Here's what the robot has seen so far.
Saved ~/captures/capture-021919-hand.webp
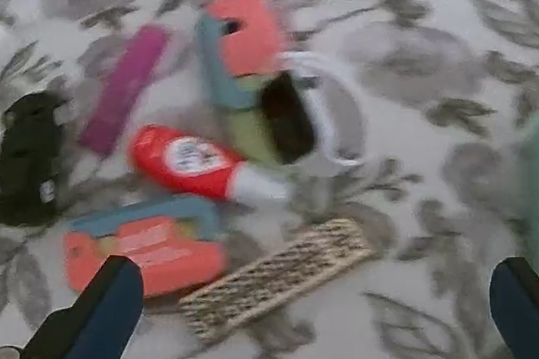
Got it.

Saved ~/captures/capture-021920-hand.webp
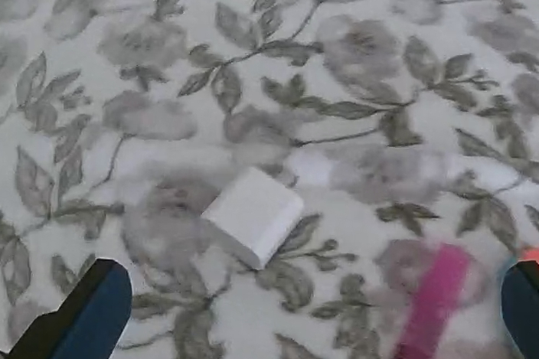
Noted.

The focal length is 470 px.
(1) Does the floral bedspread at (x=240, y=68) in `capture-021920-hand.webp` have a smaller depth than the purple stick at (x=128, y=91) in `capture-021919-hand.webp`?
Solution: No.
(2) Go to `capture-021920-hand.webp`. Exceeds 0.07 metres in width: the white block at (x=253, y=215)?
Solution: No.
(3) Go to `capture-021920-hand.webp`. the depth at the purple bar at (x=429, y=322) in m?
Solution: About 0.233 metres.
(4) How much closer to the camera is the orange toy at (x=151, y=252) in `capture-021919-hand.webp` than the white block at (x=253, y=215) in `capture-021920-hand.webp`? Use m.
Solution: 0.064 metres.
